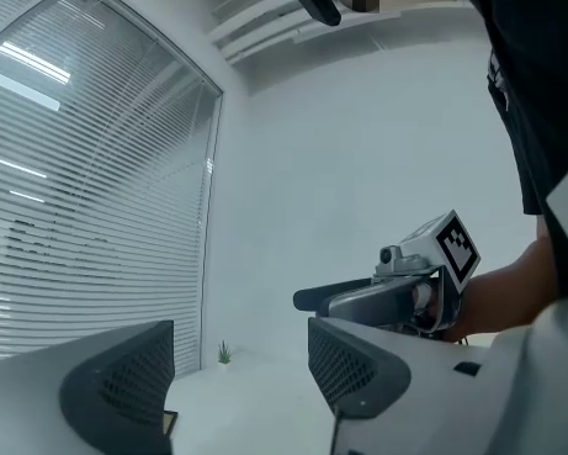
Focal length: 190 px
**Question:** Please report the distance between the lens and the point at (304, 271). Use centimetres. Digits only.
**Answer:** 90.5

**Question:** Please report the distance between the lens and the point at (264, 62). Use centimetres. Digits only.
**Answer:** 141.5

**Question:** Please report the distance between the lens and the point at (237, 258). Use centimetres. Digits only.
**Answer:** 102.8

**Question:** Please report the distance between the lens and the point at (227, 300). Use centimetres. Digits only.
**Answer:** 90.6

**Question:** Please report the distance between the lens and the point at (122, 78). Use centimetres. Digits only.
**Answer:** 45.3

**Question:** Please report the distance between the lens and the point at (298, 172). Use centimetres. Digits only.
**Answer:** 104.1

